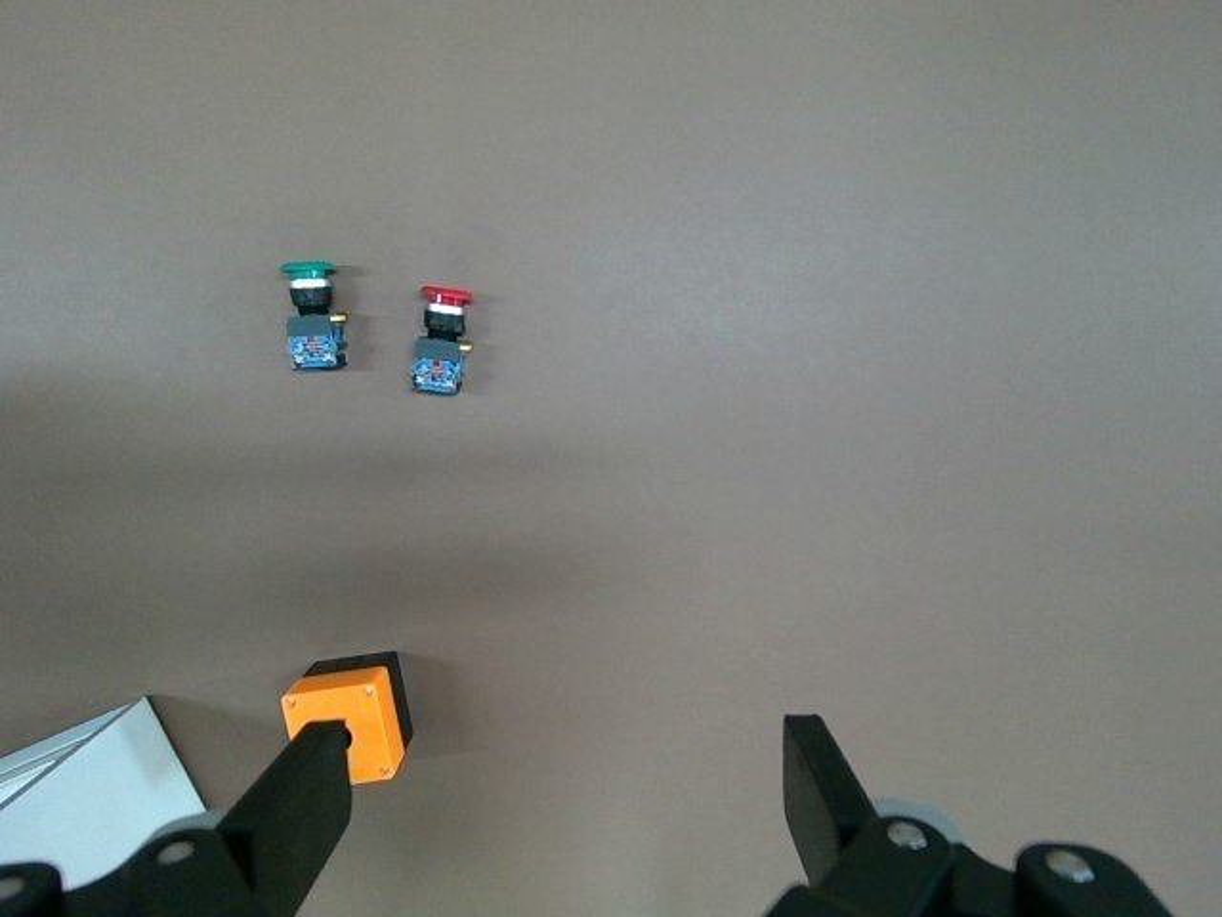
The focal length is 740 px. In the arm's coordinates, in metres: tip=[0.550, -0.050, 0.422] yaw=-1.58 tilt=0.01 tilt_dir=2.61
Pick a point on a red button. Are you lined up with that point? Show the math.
Red button: pixel (440, 337)
Spot straight below the gripper: (599, 468)
Error right in the image ≈ -0.119 m
Error up in the image ≈ 0.104 m
Image right, in the arm's axes = (cos(yaw), sin(yaw)) = (cos(-1.58), sin(-1.58)) = (-0.009, -1.000)
Image up, in the arm's axes = (-sin(yaw), cos(yaw)) = (1.000, -0.009)
Move = error right × image right + error up × image up = -0.119 × (-0.009, -1.000) + 0.104 × (1.000, -0.009) = (0.105, 0.118) m
Goal = tip + move = (0.550, -0.050) + (0.105, 0.118) = (0.655, 0.068) m
Distance to move = √(0.105² + 0.118²) = 0.158 m
Lined up (within 0.02 m)? 0.158 ≥ 0.02, so no
